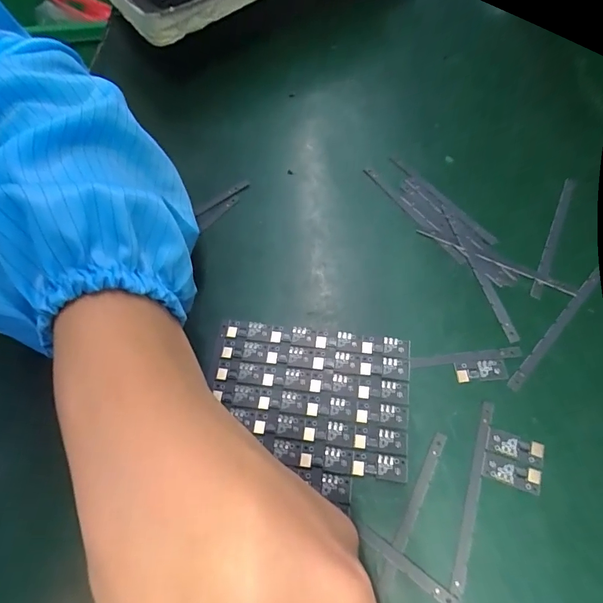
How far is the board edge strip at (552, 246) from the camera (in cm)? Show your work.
Endpoints: (572, 179), (535, 298)
Physical span ≈ 7.7 cm
Span in pixels = √((572 - 535)² + (298 - 179)²) = 125 px
Focal length ≈ 400 px
Depth = focal length × physical span / span in pixels = 400 × 7.7 / 125 = 24.6 cm
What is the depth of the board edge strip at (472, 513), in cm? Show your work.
Endpoints: (488, 402), (455, 598)
Physical span ≈ 9.1 cm
Span in pixels = √((488 - 455)² + (598 - 402)²) = 199 px
Depth = focal length × physical span / span in pixels = 400 × 9.1 / 199 = 18.3 cm
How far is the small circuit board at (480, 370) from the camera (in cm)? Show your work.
Endpoints: (455, 373), (506, 369)
Physical span ≈ 2.7 cm
Span in pixels = √((506 - 455)² + (373 - 369)²) = 51 px
Depth = focal length × physical span / span in pixels = 400 × 2.7 / 51 = 21.2 cm
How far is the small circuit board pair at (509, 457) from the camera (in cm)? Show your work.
Endpoints: (485, 452), (543, 470)
Physical span ≈ 2.9 cm
Span in pixels = √((543 - 485)² + (470 - 452)²) = 61 px
Depth = focal length × physical span / span in pixels = 400 × 2.9 / 61 = 19.0 cm
